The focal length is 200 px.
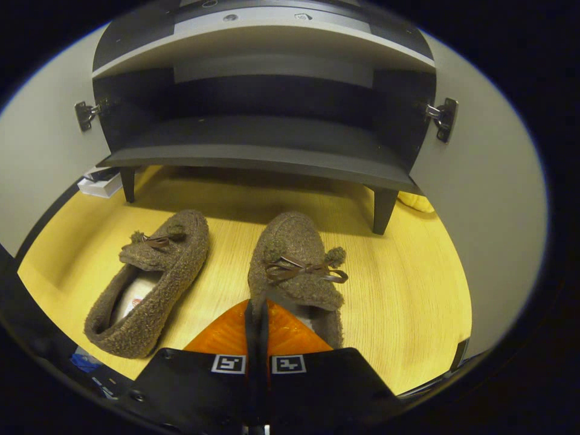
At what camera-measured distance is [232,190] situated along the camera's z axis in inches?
13.27

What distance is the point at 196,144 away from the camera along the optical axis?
0.22 m

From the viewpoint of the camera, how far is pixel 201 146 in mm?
215

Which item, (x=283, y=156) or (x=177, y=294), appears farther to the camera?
(x=283, y=156)

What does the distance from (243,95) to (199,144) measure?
0.773 ft

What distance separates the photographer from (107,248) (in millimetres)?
198

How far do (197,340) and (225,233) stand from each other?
0.652 ft

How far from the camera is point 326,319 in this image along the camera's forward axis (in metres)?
0.14

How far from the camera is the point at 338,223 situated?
0.31 m

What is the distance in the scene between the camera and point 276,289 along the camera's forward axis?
0.457 feet

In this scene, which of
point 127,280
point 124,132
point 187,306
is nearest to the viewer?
point 127,280

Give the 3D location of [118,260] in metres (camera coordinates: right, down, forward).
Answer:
(-0.242, 0.071, 0.189)

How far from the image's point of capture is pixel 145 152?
0.655 feet

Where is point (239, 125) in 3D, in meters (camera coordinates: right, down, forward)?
(-0.080, -0.182, 0.292)

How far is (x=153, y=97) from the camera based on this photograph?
250mm

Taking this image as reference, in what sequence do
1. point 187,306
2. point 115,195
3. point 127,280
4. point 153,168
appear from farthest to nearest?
point 153,168
point 115,195
point 187,306
point 127,280

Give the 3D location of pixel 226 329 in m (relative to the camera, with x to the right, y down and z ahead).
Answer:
(-0.034, 0.075, 0.091)

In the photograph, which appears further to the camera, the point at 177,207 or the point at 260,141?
the point at 177,207

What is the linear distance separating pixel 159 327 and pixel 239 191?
27.6 cm

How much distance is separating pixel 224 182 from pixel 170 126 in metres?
0.18

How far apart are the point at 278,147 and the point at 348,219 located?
178 millimetres

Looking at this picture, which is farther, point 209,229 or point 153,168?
point 153,168

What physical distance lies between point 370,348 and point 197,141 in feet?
1.23
